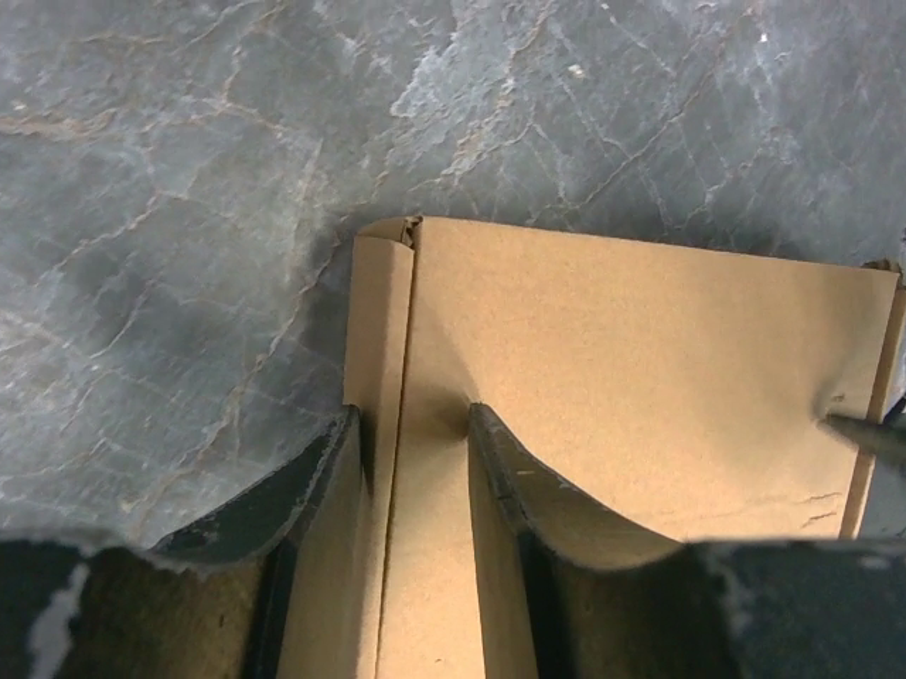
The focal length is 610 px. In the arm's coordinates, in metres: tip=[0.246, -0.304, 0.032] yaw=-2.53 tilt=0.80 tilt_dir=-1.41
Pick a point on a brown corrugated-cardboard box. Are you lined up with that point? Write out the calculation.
Brown corrugated-cardboard box: at (660, 360)
Spot straight below the gripper: (413, 417)
Error right in the picture ≈ 0.078 m
Error up in the picture ≈ 0.008 m
Picture right, in the arm's axes = (cos(yaw), sin(yaw)) = (cos(-2.53), sin(-2.53)) = (-0.819, -0.574)
Picture up, in the arm's axes = (-sin(yaw), cos(yaw)) = (0.574, -0.819)
Move = error right · picture right + error up · picture up = 0.078 · (-0.819, -0.574) + 0.008 · (0.574, -0.819) = (-0.059, -0.051) m
Target = tip + move = (0.246, -0.304) + (-0.059, -0.051) = (0.187, -0.355) m
Distance to move = √((-0.059)² + (-0.051)²) = 0.078 m
Lined up (within 0.02 m)? 0.078 ≥ 0.02, so no
